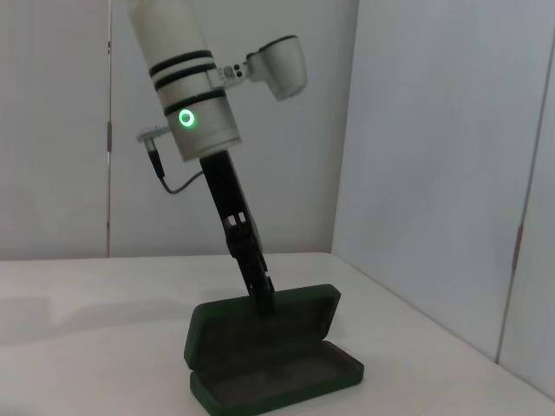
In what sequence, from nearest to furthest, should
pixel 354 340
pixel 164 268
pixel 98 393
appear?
1. pixel 98 393
2. pixel 354 340
3. pixel 164 268

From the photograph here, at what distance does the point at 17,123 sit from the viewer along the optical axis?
0.746m

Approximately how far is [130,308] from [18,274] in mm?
185

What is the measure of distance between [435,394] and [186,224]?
0.501m

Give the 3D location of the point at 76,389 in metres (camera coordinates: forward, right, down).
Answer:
(0.466, -0.181, 0.158)

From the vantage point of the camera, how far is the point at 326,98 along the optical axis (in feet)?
2.969

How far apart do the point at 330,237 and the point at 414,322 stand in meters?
0.318

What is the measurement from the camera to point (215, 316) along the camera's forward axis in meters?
0.490

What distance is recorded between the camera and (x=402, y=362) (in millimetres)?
578

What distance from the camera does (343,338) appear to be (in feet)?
2.032

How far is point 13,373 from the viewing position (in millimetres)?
484

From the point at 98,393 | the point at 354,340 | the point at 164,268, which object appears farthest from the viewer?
the point at 164,268

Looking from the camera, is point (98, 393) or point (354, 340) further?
point (354, 340)

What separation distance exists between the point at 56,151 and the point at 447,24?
1.866 ft

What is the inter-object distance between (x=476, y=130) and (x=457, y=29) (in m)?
0.132

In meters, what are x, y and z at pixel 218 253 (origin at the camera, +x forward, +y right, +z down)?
(0.911, -0.113, 0.077)

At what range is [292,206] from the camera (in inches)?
37.13

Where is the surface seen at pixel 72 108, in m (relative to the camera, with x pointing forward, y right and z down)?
(0.767, -0.306, -0.146)

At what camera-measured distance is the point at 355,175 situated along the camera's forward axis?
0.887 metres

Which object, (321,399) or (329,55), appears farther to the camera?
(329,55)

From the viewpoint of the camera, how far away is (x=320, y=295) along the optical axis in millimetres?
551

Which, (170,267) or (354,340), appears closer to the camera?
(354,340)

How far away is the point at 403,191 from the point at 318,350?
29.6 centimetres
